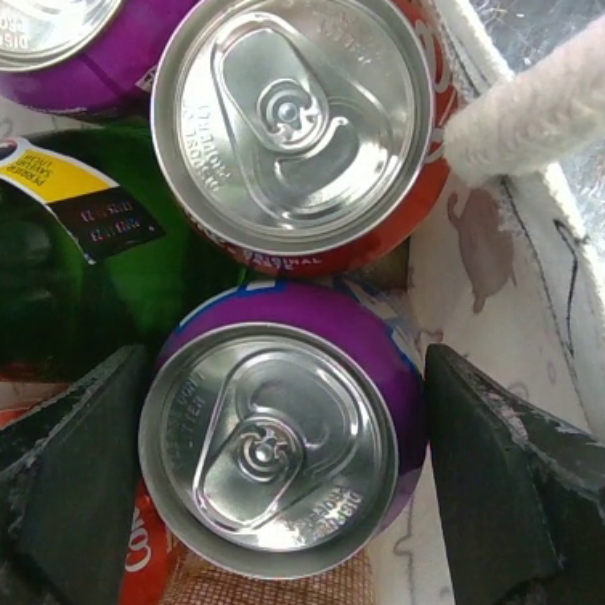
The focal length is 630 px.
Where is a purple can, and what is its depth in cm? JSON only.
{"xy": [281, 438], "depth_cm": 12.2}
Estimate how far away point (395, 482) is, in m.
0.12
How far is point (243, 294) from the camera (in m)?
0.13
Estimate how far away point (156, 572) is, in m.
0.14
